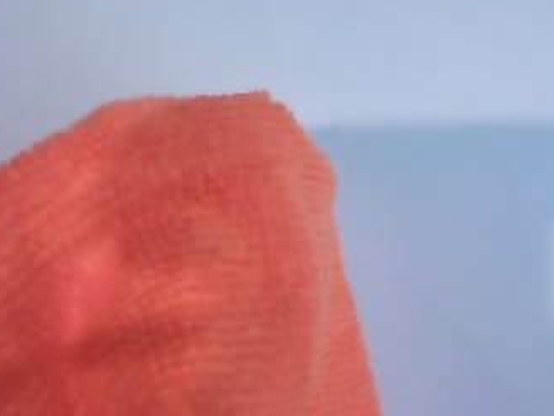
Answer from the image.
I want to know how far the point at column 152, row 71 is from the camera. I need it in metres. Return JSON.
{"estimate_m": 0.230}

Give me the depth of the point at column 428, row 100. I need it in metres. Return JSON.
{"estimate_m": 0.217}

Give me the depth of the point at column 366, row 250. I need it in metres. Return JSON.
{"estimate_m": 0.210}

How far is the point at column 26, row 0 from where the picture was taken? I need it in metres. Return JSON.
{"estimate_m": 0.240}

